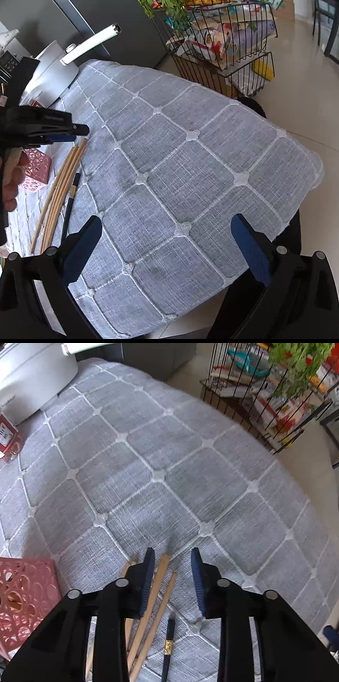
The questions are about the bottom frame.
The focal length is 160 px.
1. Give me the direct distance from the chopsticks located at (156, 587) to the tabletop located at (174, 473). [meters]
0.109 m.
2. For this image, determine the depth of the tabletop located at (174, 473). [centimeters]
15.8 cm.
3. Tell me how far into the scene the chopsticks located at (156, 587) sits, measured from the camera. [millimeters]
130 mm.
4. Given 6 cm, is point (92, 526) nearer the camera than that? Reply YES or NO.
NO.
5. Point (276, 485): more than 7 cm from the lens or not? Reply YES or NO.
YES.
